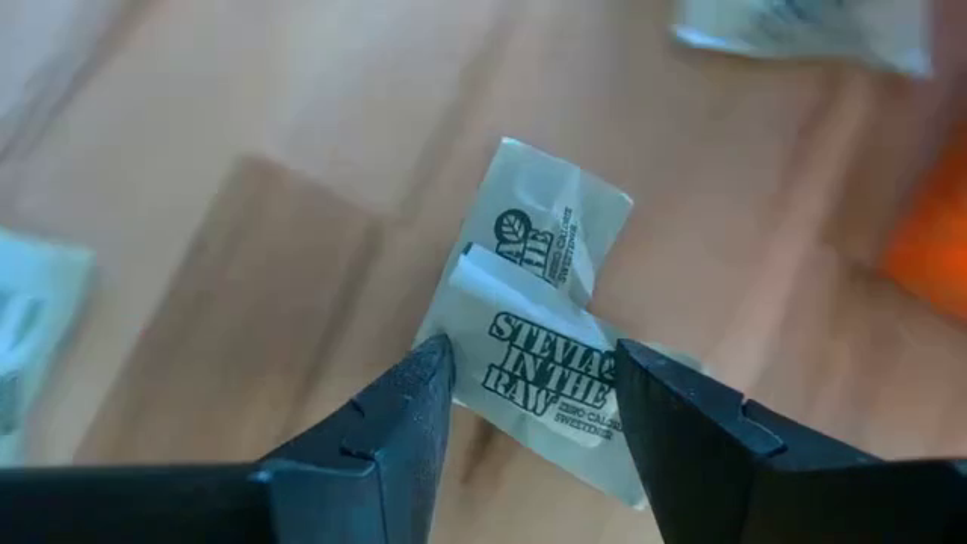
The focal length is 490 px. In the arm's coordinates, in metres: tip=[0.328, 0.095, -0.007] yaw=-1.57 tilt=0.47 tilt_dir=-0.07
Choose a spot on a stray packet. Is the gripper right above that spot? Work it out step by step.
Stray packet: pixel (871, 30)
Going straight down, the gripper lands at: (538, 359)
Offset right in the image ≈ 0.087 m
Offset up in the image ≈ 0.083 m
Image right, in the arm's axes = (cos(yaw), sin(yaw)) = (cos(-1.57), sin(-1.57)) = (0.001, -1.000)
Image up, in the arm's axes = (-sin(yaw), cos(yaw)) = (1.000, 0.001)
Move = offset right × image right + offset up × image up = 0.087 × (0.001, -1.000) + 0.083 × (1.000, 0.001) = (0.083, -0.087) m
New position = tip + move = (0.328, 0.095) + (0.083, -0.087) = (0.411, 0.008) m
Length of the move = √(0.083² + (-0.087)²) = 0.120 m
Lined up (within 0.02 m)? 0.120 ≥ 0.02, so no
